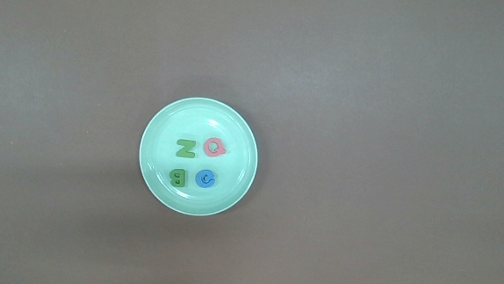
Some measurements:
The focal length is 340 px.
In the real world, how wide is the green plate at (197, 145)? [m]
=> Something like 0.196 m.
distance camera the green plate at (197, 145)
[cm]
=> 58.7 cm from the camera.
